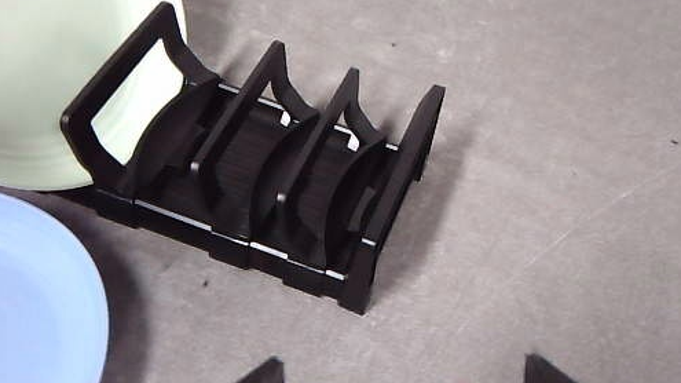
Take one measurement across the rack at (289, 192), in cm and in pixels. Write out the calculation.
Actual size ≈ 17.3 cm
Edge pixels: (89, 81), (402, 200)
Size in pixels = √((402 − 89)² + (200 − 81)²) = 335 px
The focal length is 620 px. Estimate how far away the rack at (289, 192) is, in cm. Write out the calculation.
Distance from the camera = focal length × actual size ÷ size in pixels = 620 × 17.3 ÷ 335 = 32.0 cm
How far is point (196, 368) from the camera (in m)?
0.33
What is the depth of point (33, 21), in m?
0.35
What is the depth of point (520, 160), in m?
0.44
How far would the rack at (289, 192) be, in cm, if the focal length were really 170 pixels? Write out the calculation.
Distance from the camera = focal length × actual size ÷ size in pixels = 170 × 17.3 ÷ 335 = 8.8 cm
